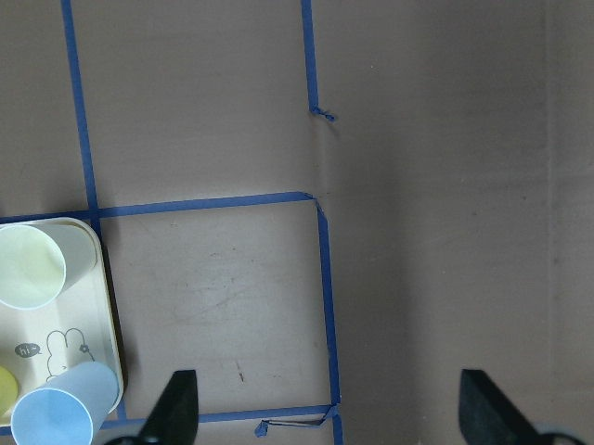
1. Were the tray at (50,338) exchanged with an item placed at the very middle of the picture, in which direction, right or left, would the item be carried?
left
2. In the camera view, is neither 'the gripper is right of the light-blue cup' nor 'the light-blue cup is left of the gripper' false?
yes
